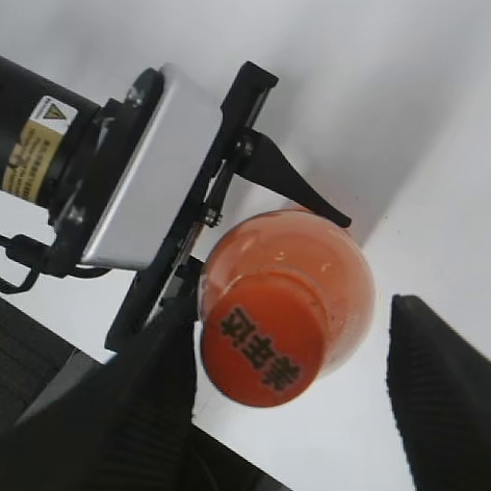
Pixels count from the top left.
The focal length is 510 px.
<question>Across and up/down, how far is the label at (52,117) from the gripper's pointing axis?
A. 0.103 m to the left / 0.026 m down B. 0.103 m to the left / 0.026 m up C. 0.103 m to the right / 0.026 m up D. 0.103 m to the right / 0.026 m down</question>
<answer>B. 0.103 m to the left / 0.026 m up</answer>
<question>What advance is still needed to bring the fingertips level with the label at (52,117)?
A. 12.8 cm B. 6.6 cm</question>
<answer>A. 12.8 cm</answer>
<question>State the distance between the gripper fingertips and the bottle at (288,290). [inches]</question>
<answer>0.5 in</answer>
